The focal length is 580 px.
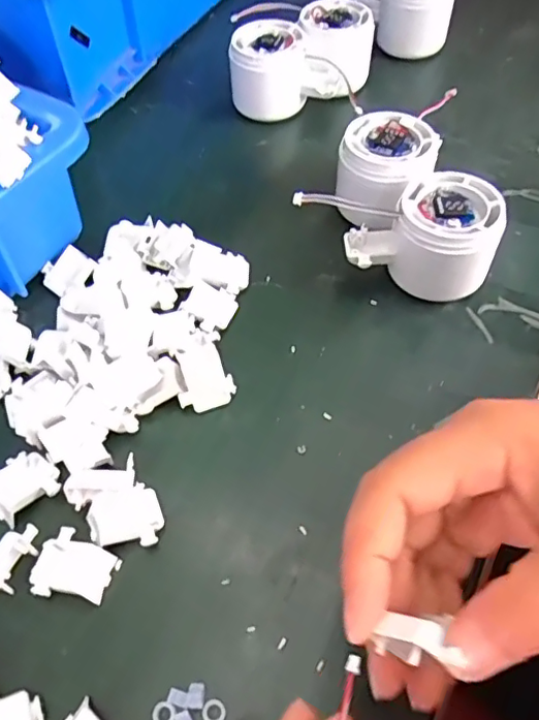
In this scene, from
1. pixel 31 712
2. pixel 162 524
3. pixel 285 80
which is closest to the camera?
pixel 31 712

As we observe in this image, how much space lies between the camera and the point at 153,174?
0.441 metres

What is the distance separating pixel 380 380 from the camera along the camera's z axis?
0.319m

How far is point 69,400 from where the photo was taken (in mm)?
294

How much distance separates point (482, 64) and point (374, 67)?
90 millimetres

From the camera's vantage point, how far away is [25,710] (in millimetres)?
225

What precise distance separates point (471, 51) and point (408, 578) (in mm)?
465

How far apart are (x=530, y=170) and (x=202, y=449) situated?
305mm

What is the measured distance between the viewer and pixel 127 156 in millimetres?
455

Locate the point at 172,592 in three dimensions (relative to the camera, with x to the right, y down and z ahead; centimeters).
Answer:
(-4.3, 10.3, 25.6)

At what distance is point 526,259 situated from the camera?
1.190 feet

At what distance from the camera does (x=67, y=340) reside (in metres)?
0.312

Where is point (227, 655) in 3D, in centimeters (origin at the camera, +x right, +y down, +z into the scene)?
(-1.7, 12.3, 24.1)

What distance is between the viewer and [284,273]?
0.365m

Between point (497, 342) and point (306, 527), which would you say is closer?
point (306, 527)

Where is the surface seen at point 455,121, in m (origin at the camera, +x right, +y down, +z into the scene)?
(0.145, -0.185, 0.461)

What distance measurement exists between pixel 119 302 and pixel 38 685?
0.195 m

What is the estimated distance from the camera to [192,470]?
0.942 feet

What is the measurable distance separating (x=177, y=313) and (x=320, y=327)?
8.3 centimetres

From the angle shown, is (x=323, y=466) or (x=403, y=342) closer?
(x=323, y=466)

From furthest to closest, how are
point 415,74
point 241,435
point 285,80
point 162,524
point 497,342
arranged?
1. point 415,74
2. point 285,80
3. point 497,342
4. point 241,435
5. point 162,524

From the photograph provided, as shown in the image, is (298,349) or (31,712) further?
(298,349)

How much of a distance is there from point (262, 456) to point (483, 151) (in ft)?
0.944
